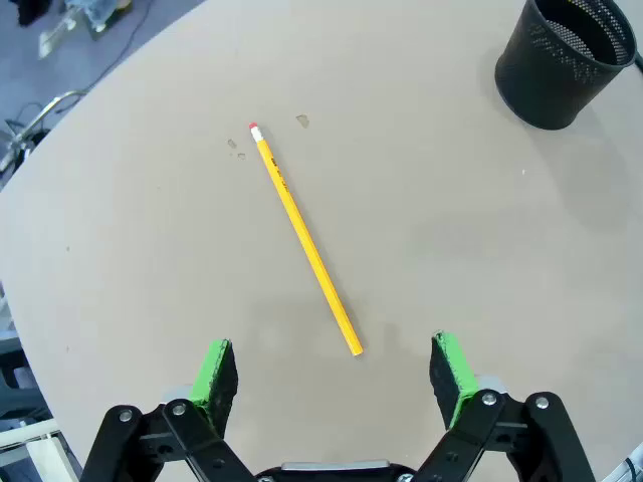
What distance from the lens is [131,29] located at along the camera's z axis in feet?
4.53

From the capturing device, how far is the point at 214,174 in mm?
273

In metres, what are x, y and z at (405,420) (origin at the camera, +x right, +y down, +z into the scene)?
(0.060, 0.123, 0.232)

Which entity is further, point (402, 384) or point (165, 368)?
point (165, 368)

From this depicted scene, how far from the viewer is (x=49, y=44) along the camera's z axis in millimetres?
1500

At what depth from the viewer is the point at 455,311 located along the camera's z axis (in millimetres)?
236

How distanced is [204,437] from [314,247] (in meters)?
0.18

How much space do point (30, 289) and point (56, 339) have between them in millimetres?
66

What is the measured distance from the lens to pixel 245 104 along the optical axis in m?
0.28

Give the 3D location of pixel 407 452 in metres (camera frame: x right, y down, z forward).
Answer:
(0.062, 0.149, 0.228)

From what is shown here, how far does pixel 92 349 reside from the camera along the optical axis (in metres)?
0.27

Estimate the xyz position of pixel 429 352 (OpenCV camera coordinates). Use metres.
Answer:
(0.075, 0.073, 0.235)

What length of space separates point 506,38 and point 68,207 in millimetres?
434

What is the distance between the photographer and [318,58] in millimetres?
272

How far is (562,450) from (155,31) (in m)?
1.84

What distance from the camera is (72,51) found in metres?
1.44

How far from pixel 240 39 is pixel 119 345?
289 mm

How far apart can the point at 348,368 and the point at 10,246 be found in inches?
15.15

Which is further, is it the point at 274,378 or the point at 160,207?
the point at 160,207

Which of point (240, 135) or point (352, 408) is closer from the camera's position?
point (352, 408)

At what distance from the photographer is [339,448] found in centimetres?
23.6
